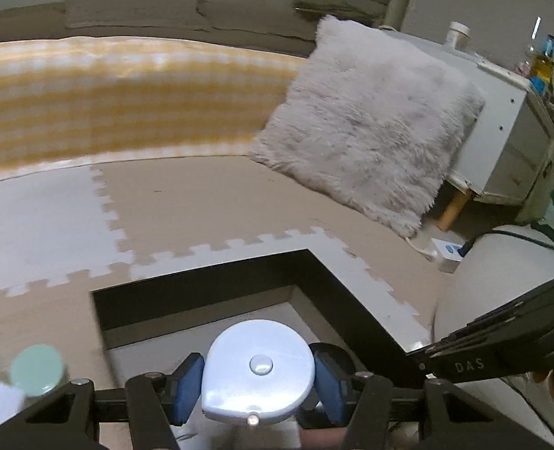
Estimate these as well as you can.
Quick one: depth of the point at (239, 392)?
Somewhere near 12.2 cm.
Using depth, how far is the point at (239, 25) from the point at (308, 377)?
The distance is about 193.2 cm.
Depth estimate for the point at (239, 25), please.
It's roughly 162.7 cm from the lens.
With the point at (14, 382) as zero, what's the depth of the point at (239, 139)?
The gap is 51.5 cm.
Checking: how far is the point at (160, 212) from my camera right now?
It's roughly 43.7 cm from the lens.
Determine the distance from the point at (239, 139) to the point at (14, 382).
Looks like 60.3 cm.
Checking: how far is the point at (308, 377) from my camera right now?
I'd say 13.0 cm.
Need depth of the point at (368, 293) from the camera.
Somewhere near 40.1 cm.
